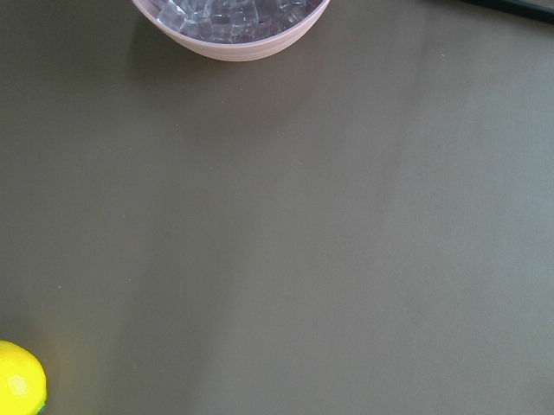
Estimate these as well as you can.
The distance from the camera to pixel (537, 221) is 0.40 meters.
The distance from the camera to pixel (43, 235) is 0.41 meters.
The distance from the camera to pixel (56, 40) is 0.42 meters.
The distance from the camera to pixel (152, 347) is 0.40 meters.
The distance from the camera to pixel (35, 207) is 0.41 meters.
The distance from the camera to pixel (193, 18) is 0.37 meters.
